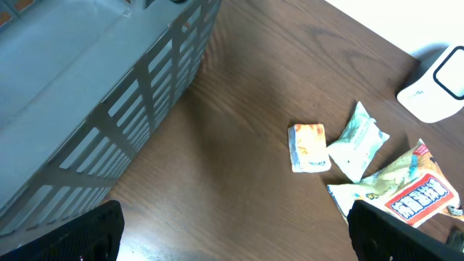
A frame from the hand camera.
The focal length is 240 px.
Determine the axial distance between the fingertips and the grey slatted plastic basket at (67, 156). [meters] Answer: 0.020 m
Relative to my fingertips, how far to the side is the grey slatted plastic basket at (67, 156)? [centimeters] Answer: 7.6 cm to the left
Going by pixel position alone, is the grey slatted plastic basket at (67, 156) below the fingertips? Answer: no
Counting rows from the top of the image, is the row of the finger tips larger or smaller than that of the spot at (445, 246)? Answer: smaller
